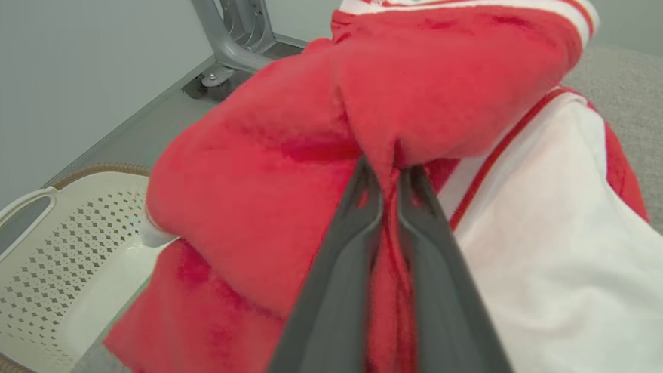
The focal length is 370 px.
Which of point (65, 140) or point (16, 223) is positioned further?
point (65, 140)

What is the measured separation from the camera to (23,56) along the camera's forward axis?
0.52m

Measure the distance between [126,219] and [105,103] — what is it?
0.717 feet

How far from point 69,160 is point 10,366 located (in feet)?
1.00

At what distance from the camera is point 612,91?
21.7 centimetres

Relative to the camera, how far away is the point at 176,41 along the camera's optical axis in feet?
2.35

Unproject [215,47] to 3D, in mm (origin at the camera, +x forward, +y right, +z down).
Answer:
(791, -247, -297)

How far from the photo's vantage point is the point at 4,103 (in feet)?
1.72

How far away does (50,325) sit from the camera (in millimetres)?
518

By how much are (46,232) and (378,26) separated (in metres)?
0.56

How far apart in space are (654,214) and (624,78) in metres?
0.12

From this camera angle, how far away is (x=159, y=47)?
2.269ft

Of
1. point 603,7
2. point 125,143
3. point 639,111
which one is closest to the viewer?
point 639,111

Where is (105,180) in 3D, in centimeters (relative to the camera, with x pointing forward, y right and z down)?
(54.2, -30.8, -1.0)

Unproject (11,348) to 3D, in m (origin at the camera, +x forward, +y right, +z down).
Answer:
(0.481, -0.372, 0.188)

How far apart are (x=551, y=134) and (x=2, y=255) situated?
605mm

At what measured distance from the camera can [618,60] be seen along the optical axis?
0.24 meters

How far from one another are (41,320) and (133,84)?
385mm

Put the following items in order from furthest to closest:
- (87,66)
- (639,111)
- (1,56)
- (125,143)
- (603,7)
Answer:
1. (125,143)
2. (87,66)
3. (1,56)
4. (603,7)
5. (639,111)

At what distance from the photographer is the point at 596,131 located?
13.8 centimetres

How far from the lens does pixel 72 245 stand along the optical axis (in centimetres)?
54.5

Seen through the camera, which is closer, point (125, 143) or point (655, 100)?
point (655, 100)

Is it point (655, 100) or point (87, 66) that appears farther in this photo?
point (87, 66)
